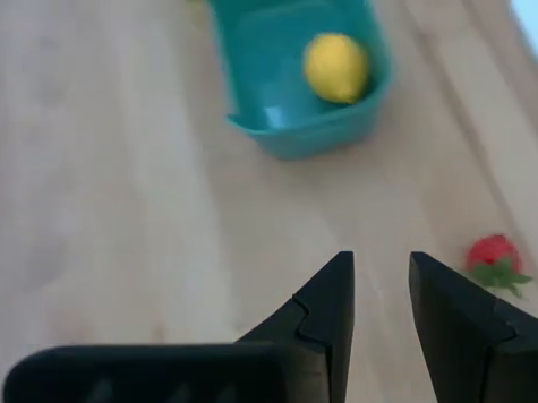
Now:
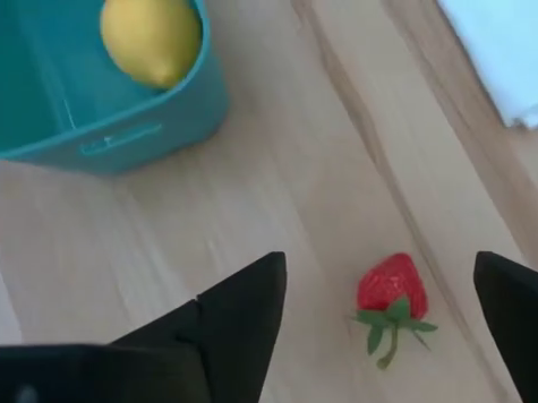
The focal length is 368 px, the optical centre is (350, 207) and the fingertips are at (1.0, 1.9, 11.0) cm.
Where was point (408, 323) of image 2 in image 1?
[509, 276]
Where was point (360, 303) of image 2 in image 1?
[470, 263]
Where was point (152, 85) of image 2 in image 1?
[331, 99]
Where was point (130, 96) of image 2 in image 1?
[306, 106]
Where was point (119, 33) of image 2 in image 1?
[318, 64]
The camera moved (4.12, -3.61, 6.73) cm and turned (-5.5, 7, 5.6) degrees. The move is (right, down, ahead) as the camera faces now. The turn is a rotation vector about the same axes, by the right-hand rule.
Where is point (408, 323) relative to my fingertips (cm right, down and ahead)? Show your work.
Same point in image 1: (509, 276)
Lens distortion: small
With the camera's turn undone = (509, 276) rotated by (5.5, -7, -5.6) degrees = (461, 225)
Shift in y = 225 − 323 = -98 px
Pixels from centre = 225 − 207 = 18 px
Depth = (focal length × move down − pixels from centre × move ahead) ÷ shift = (368 × (-3.61) − 18 × 6.73) ÷ (-98) = (-1328.48 − 121.14) ÷ (-98) = -1449.62 ÷ (-98) = 14.8 cm
Right of the camera = (x − centre x) × depth ÷ focal length = (408 − 350) × 14.8 ÷ 368 = 2.3 cm
Down from the camera = (y − centre y) × depth ÷ focal length = (323 − 207) × 14.8 ÷ 368 = 4.7 cm
From the fingertips = (right, down, depth) − fingertips = (2.3, 4.7, 14.8) − (1.0, 1.9, 11.0) = (1.3, 2.8, 3.8) cm
Between the fingers? no
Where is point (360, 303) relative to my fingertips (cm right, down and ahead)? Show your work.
Same point in image 1: (470, 263)
Lens distortion: small
With the camera's turn undone = (470, 263) rotated by (5.5, -7, -5.6) degrees = (424, 217)
Shift in y = 217 − 303 = -86 px
Pixels from centre = 217 − 207 = 10 px
Depth = (focal length × move down − pixels from centre × move ahead) ÷ shift = (368 × (-3.61) − 10 × 6.73) ÷ (-86) = (-1328.48 − 67.3) ÷ (-86) = -1395.78 ÷ (-86) = 16.2 cm
Right of the camera = (x − centre x) × depth ÷ focal length = (360 − 350) × 16.2 ÷ 368 = 0.4 cm
Down from the camera = (y − centre y) × depth ÷ focal length = (303 − 207) × 16.2 ÷ 368 = 4.2 cm
From the fingertips = (right, down, depth) − fingertips = (0.4, 4.2, 16.2) − (1.0, 1.9, 11.0) = (-0.6, 2.3, 5.2) cm
Between the fingers? no
